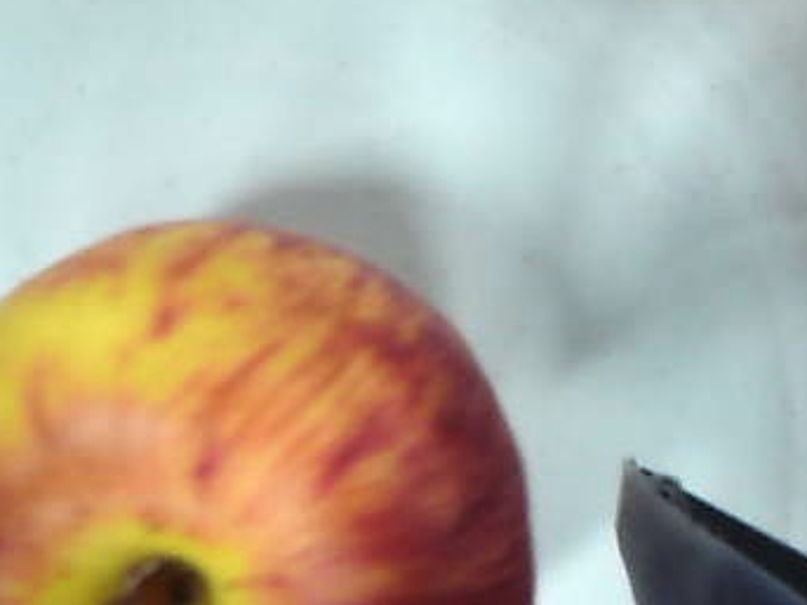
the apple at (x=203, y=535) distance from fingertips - 4.0 cm
